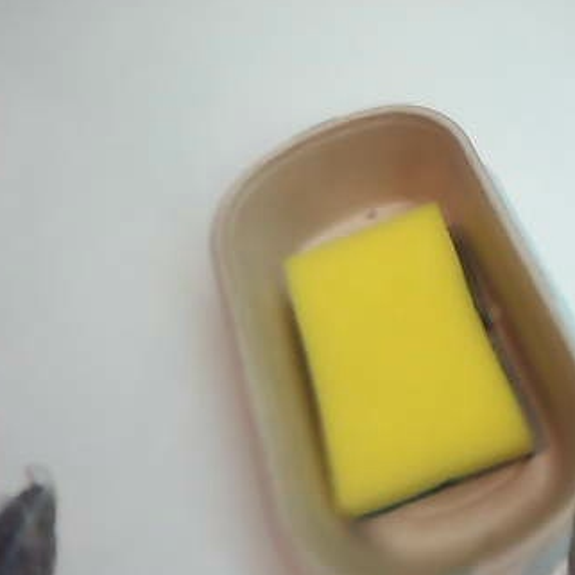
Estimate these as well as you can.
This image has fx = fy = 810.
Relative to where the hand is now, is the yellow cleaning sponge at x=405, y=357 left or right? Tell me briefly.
Right!
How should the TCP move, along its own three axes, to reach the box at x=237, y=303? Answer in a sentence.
The TCP reaches the box at x=237, y=303 after a tool-frame translation of 0.053 m left, 0.119 m down and 0.181 m forward.
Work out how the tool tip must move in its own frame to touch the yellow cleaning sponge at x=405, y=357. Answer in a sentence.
It's 0.012 m right, 0.125 m down and 0.159 m forward.
